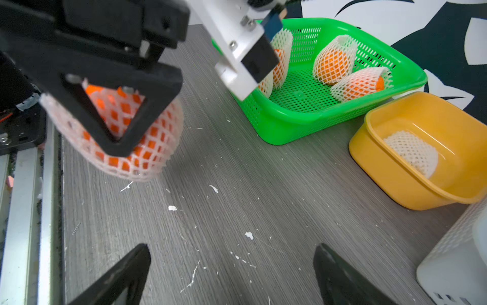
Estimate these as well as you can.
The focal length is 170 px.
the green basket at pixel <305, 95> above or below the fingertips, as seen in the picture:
Above.
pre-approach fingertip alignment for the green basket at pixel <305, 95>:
16cm to the right / 2cm up.
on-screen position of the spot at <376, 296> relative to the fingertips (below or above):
Below.
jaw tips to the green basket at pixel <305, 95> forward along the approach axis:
35cm.
